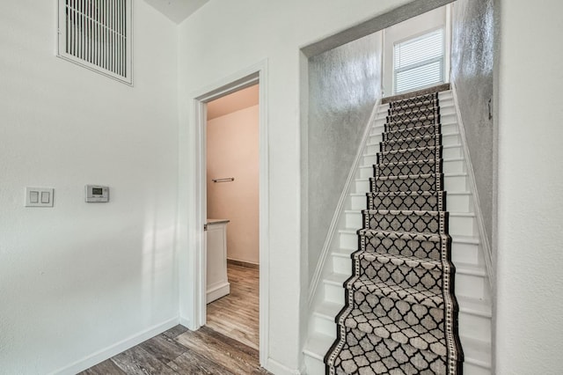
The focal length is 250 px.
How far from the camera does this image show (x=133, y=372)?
5.33 feet

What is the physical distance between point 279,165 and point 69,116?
4.64ft

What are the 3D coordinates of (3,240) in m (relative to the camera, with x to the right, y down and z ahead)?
(-1.54, 0.30, 1.39)

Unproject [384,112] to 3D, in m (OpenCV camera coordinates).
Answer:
(1.54, -1.12, 3.73)

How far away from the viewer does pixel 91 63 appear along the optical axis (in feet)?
5.75

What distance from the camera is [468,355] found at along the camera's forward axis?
1237mm

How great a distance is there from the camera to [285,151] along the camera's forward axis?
1.59 m

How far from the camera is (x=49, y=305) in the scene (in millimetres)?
1538

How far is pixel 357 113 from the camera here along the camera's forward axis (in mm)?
2881

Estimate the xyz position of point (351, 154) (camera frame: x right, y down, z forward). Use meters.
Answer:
(0.74, -0.35, 2.64)

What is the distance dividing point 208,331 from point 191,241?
2.50 ft

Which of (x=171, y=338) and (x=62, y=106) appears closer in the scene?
(x=62, y=106)

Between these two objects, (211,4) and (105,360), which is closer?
(105,360)

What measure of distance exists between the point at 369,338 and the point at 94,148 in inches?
86.4

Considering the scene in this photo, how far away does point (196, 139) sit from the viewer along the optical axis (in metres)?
2.15

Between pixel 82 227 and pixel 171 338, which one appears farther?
pixel 171 338

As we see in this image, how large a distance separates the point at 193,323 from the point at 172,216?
3.04 feet

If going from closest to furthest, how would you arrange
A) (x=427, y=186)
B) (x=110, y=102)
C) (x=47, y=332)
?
(x=47, y=332), (x=110, y=102), (x=427, y=186)

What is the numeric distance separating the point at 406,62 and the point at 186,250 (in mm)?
5422

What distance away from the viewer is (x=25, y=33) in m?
1.49

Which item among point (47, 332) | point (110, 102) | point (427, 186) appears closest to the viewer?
point (47, 332)

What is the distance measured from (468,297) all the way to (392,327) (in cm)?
50

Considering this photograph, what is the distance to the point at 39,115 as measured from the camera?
4.98ft
